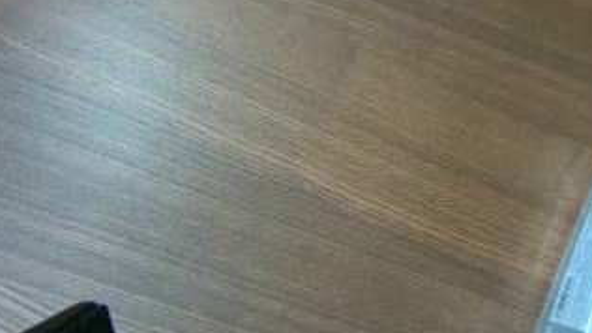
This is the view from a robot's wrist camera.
measured depth of the point at x=532, y=225 (inches): 15.2
the point at x=340, y=298 depth (inches): 15.2
the point at x=583, y=19 depth estimate (inches): 15.7
Euclidean distance the point at x=220, y=283 to the point at x=532, y=225 (inches): 8.0
depth to the point at x=355, y=43 (inches): 15.8
the point at x=368, y=225 depth estimate (inches): 15.4
the point at x=325, y=55 depth from viewpoint (inches): 15.8
